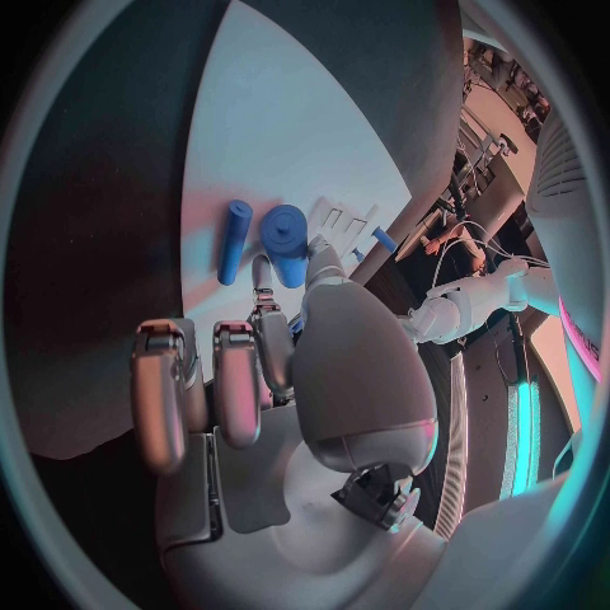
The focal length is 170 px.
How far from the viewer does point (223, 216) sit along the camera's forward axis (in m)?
0.090

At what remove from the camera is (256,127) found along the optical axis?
6.4 cm

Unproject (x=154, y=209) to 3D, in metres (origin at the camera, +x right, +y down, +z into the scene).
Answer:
(-0.072, -0.038, 0.061)

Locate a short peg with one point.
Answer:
[287, 243]

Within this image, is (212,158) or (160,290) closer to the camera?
(212,158)

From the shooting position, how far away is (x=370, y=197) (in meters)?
0.183

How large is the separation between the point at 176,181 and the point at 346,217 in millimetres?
139

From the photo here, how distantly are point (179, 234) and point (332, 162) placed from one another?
0.111m

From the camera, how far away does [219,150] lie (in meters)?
0.062

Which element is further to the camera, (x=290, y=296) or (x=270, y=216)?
(x=290, y=296)

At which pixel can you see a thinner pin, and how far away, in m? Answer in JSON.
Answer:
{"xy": [231, 240], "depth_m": 0.091}

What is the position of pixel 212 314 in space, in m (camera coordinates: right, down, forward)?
(-0.085, 0.008, 0.154)

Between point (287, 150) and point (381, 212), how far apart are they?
207 millimetres

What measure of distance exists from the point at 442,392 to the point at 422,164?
262.2cm

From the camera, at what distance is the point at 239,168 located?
75 mm

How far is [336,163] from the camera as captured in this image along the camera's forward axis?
0.112 meters

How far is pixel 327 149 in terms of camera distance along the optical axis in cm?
9.8

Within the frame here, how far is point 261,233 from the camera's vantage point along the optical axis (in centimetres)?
11.2

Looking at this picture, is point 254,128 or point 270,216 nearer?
point 254,128
